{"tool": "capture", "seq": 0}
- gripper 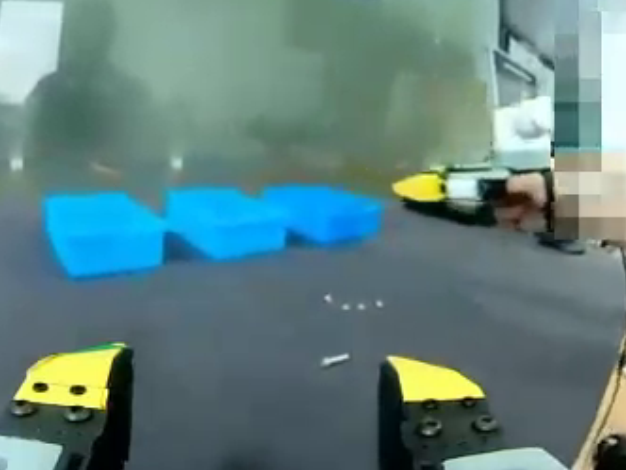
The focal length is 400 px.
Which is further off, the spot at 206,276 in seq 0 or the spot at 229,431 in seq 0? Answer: spot at 206,276 in seq 0
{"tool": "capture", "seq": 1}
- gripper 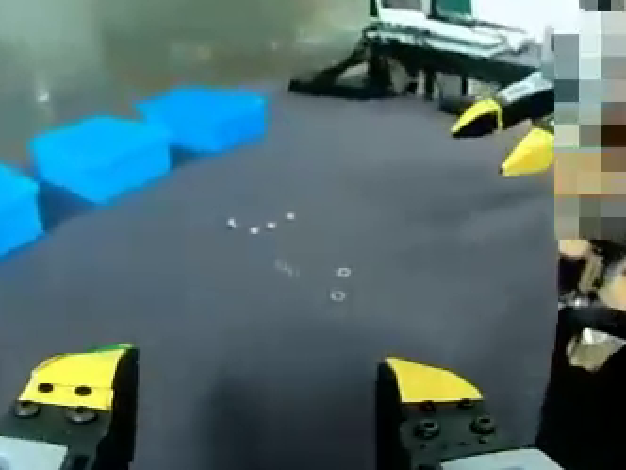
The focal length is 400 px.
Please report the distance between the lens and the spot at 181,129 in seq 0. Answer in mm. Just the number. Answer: 684
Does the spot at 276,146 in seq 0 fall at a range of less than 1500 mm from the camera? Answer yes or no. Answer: yes
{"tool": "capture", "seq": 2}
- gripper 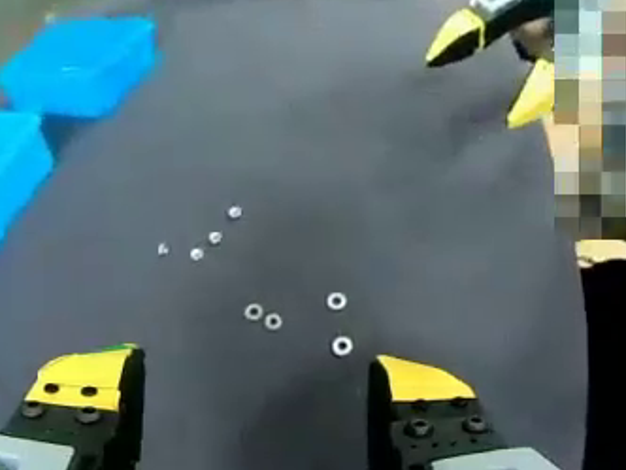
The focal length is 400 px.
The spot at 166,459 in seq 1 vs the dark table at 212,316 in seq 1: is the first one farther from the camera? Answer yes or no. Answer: no
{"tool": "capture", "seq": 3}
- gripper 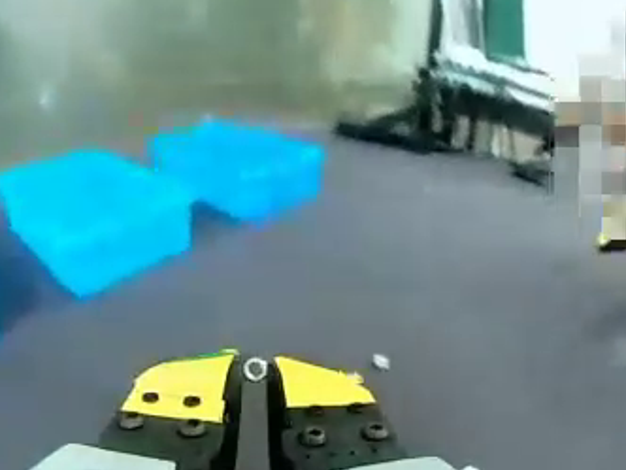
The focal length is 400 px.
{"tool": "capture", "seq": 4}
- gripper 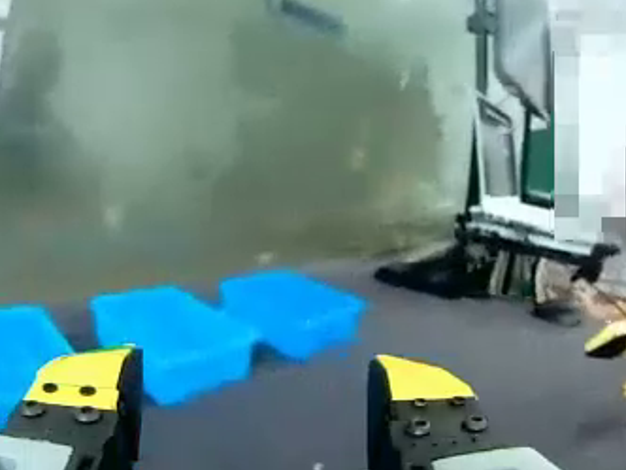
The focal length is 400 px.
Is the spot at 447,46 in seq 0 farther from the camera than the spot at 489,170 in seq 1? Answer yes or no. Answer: yes
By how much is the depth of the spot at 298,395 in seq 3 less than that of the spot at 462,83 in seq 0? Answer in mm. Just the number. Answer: 1116
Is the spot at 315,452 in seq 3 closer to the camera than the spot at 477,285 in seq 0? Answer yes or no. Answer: yes
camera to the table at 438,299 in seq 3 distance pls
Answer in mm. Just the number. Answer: 291
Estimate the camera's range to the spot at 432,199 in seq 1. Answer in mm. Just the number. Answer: 401
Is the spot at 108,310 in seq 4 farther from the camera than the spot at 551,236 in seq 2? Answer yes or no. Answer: yes
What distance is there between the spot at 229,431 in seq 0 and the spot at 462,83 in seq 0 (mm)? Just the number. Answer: 1288
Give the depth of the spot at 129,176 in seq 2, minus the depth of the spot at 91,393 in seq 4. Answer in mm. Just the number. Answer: 207
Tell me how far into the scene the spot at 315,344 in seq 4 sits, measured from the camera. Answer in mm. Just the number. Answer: 465
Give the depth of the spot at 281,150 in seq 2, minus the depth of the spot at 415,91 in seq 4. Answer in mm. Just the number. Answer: -772
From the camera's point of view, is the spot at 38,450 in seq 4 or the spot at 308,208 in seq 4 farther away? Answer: spot at 308,208 in seq 4
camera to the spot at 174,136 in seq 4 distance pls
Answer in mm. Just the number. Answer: 579
